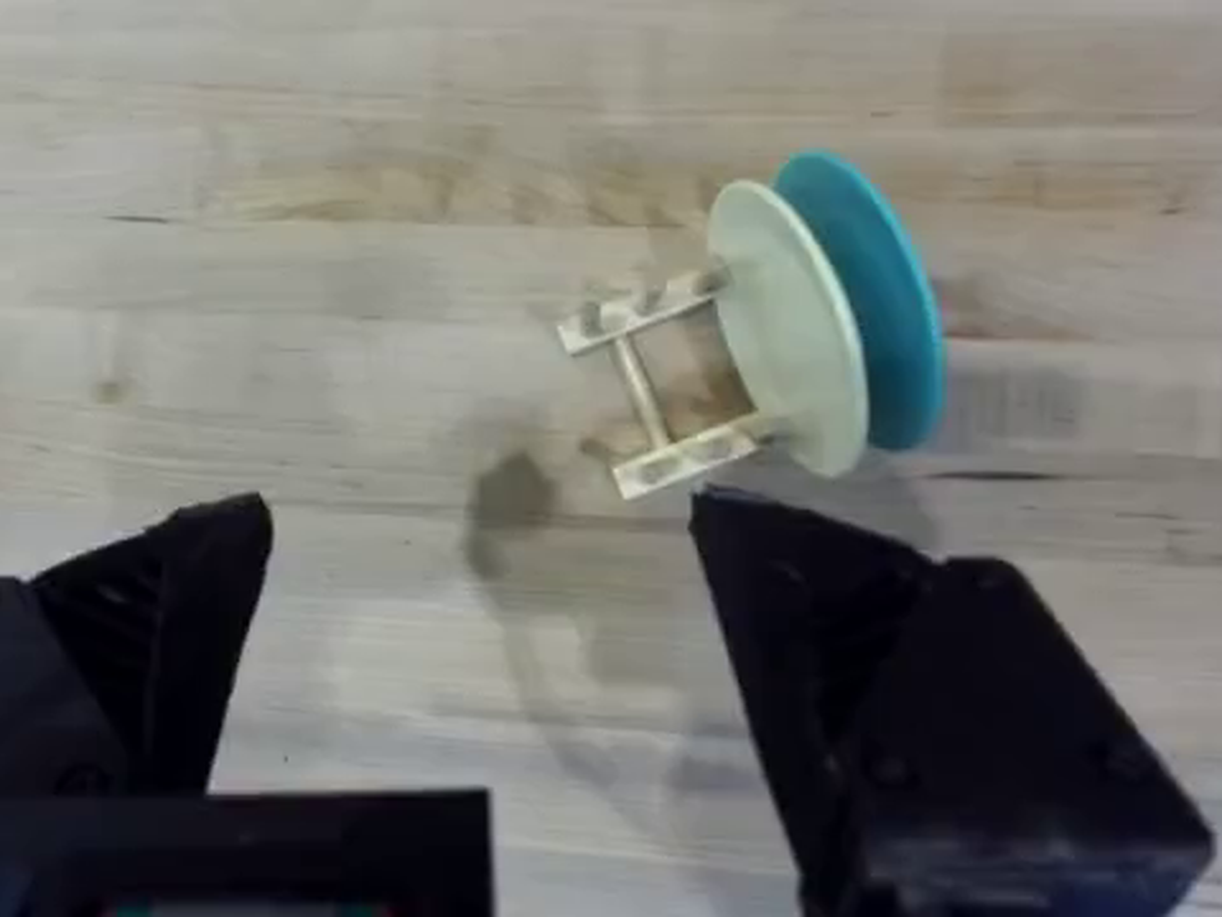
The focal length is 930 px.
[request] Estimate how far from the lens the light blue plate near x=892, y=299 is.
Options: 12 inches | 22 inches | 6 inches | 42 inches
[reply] 12 inches
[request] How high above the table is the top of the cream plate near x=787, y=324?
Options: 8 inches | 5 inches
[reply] 5 inches
